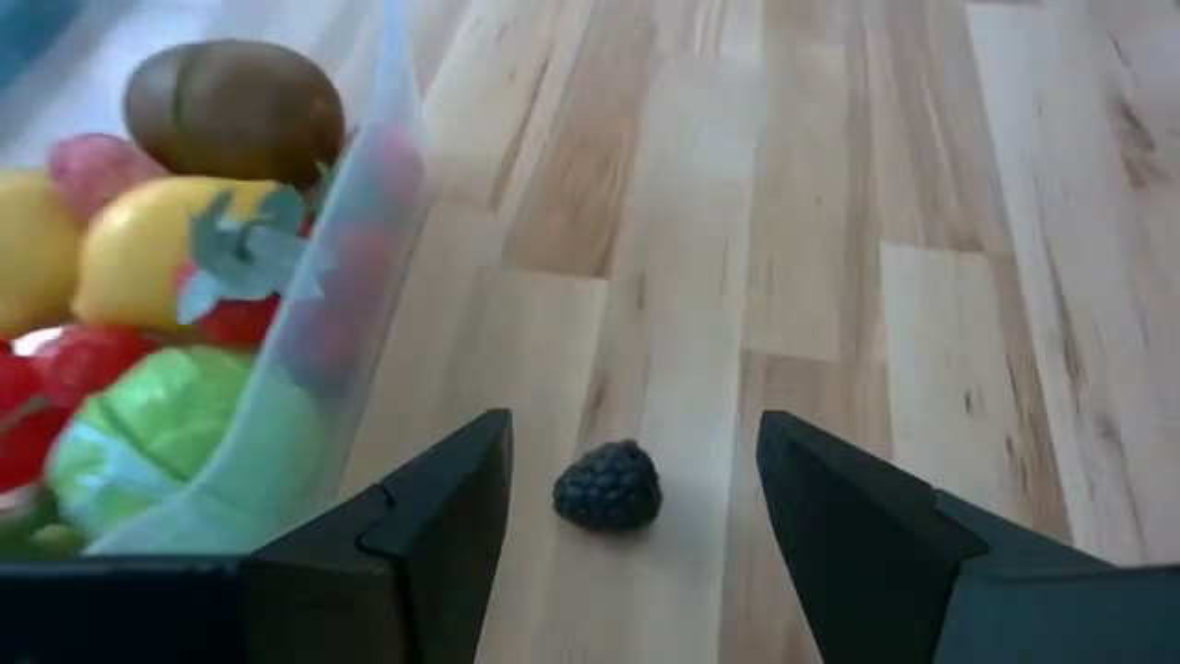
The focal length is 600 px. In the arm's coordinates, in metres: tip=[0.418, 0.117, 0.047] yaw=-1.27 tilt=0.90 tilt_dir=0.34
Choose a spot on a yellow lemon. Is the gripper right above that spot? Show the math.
Yellow lemon: pixel (137, 238)
Spot straight below the gripper: (646, 505)
Offset right in the image ≈ -0.131 m
Offset up in the image ≈ 0.061 m
Image right, in the arm's axes = (cos(yaw), sin(yaw)) = (cos(-1.27), sin(-1.27)) = (0.296, -0.955)
Image up, in the arm's axes = (-sin(yaw), cos(yaw)) = (0.955, 0.296)
Move = offset right × image right + offset up × image up = -0.131 × (0.296, -0.955) + 0.061 × (0.955, 0.296) = (0.019, 0.143) m
Goal = tip + move = (0.418, 0.117) + (0.019, 0.143) = (0.437, 0.260) m
Length of the move = √(0.019² + 0.143²) = 0.144 m
Lined up (within 0.02 m)? 0.144 ≥ 0.02, so no
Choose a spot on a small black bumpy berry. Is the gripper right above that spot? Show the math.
Small black bumpy berry: pixel (609, 497)
Spot straight below the gripper: (646, 505)
Offset right in the image ≈ -0.009 m
Offset up in the image ≈ 0.002 m
Image right, in the arm's axes = (cos(yaw), sin(yaw)) = (cos(-1.27), sin(-1.27)) = (0.296, -0.955)
Image up, in the arm's axes = (-sin(yaw), cos(yaw)) = (0.955, 0.296)
Move = offset right × image right + offset up × image up = -0.009 × (0.296, -0.955) + 0.002 × (0.955, 0.296) = (-0.001, 0.009) m
Goal = tip + move = (0.418, 0.117) + (-0.001, 0.009) = (0.417, 0.126) m
Length of the move = √((-0.001)² + 0.009²) = 0.009 m
Lined up (within 0.02 m)? 0.009 < 0.02, so yes
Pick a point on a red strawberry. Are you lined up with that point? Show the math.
Red strawberry: pixel (83, 360)
Spot straight below the gripper: (646, 505)
Offset right in the image ≈ -0.138 m
Offset up in the image ≈ 0.030 m
Image right, in the arm's axes = (cos(yaw), sin(yaw)) = (cos(-1.27), sin(-1.27)) = (0.296, -0.955)
Image up, in the arm's axes = (-sin(yaw), cos(yaw)) = (0.955, 0.296)
Move = offset right × image right + offset up × image up = -0.138 × (0.296, -0.955) + 0.030 × (0.955, 0.296) = (-0.012, 0.141) m
Goal = tip + move = (0.418, 0.117) + (-0.012, 0.141) = (0.406, 0.258) m
Length of the move = √((-0.012)² + 0.141²) = 0.142 m
Lined up (within 0.02 m)? 0.142 ≥ 0.02, so no
